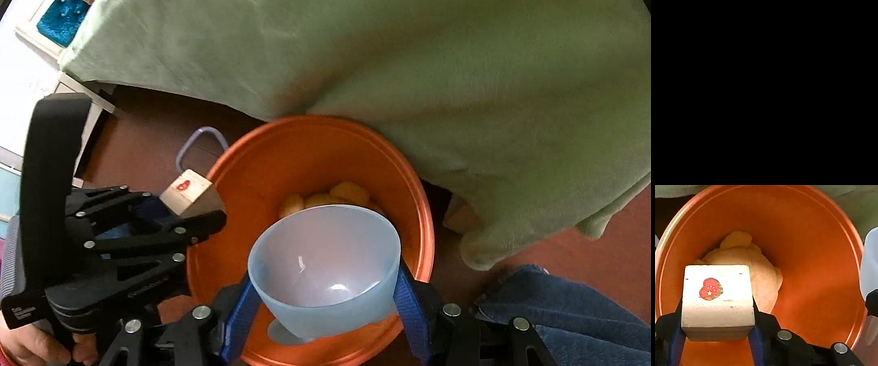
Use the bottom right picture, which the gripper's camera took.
Prompt: what depth is the shared orange bowl at (809, 270) at
(in mm)
Response: About 309 millimeters.

Prompt: Checking: how far is the wooden block at (718, 301) from my camera right now? (in mm)
Response: About 88 millimeters.

Prompt: Does the surface at (750, 310) lie beyond 200 millimeters of the camera? True or false?
Response: False.

Prompt: Distance, the shared orange bowl at (809, 270) to the wooden block at (718, 301)? (in mm)
Response: About 241 millimeters.

Prompt: what depth is the surface at (837, 272) at
(in mm)
Response: About 249 millimeters.

Prompt: Depth estimate for the surface at (708, 297), please. (in mm)
Response: About 87 millimeters.

Prompt: Camera distance of the surface at (818, 197)? (in mm)
Response: About 197 millimeters.

